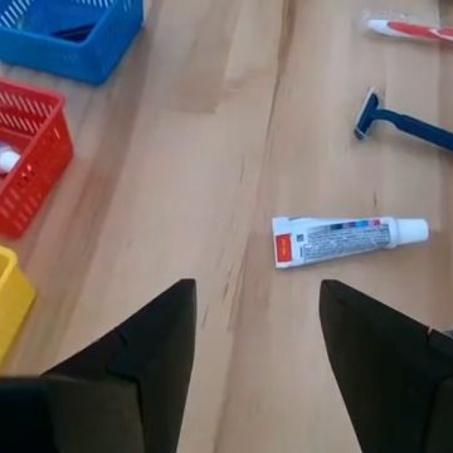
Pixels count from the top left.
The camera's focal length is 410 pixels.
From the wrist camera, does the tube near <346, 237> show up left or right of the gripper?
right
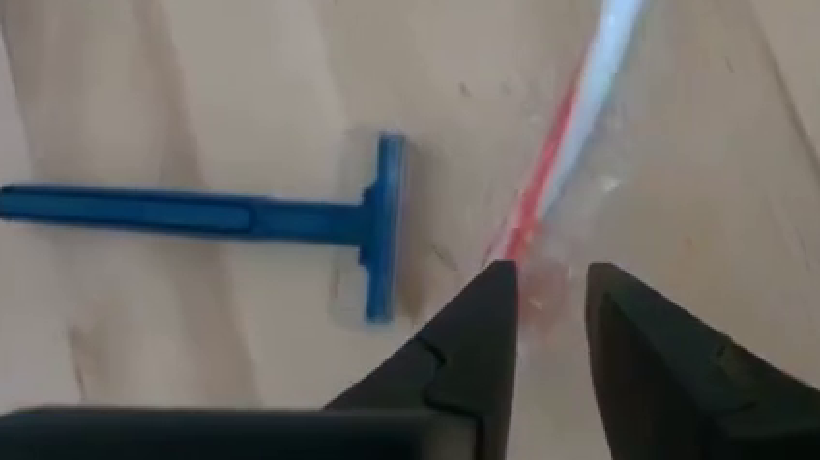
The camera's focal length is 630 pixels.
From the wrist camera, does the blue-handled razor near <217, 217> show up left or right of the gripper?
left
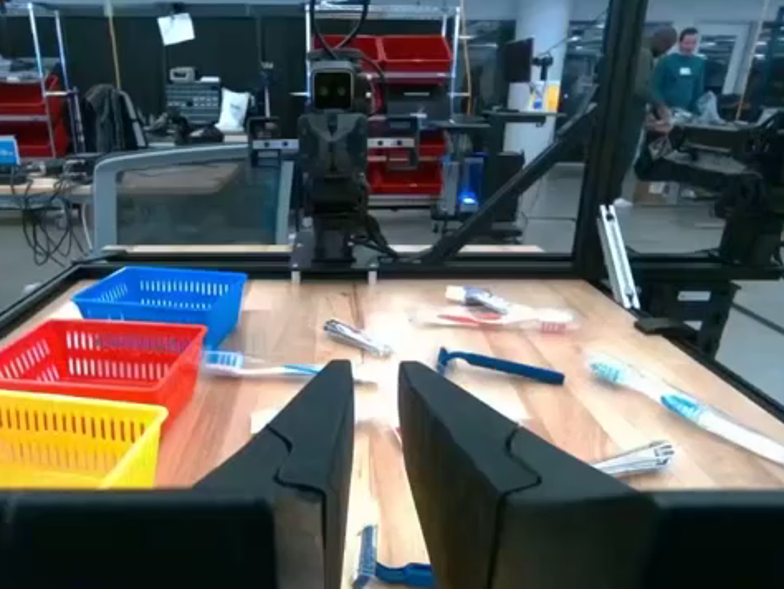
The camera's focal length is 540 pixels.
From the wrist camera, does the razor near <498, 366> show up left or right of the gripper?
right
